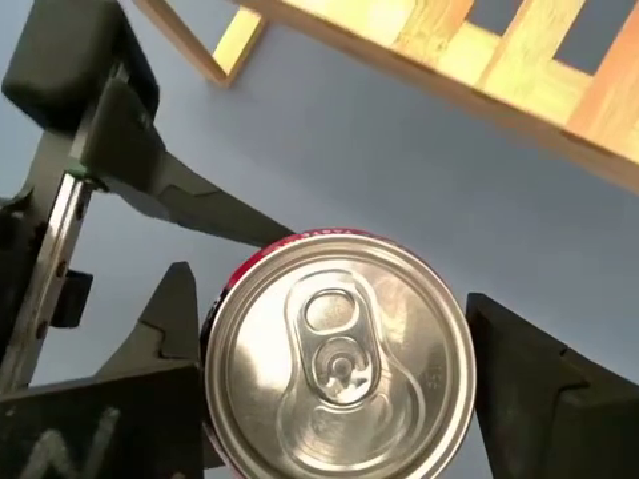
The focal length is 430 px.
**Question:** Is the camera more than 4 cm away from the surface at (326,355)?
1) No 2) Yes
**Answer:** 2

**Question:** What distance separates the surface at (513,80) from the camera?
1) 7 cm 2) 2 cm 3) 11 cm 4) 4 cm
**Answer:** 3

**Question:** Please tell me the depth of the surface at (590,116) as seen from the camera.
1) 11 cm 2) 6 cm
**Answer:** 1

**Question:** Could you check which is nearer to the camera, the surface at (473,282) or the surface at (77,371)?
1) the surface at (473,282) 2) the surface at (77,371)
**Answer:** 1

